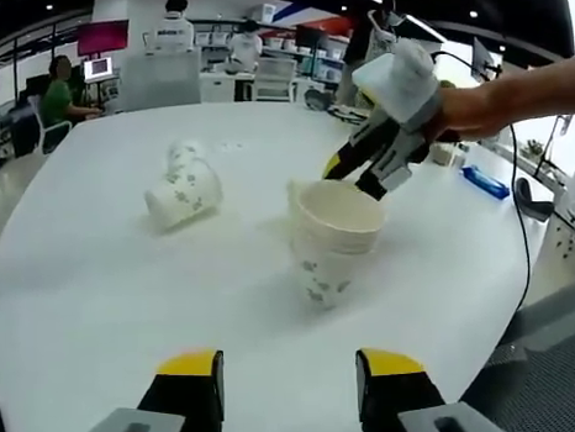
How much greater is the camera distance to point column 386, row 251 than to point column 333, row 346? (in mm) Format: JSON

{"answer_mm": 123}

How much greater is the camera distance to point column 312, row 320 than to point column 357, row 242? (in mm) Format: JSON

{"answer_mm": 47}

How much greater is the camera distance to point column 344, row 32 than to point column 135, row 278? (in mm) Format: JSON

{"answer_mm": 4289}

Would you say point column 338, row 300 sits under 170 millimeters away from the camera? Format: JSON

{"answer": false}

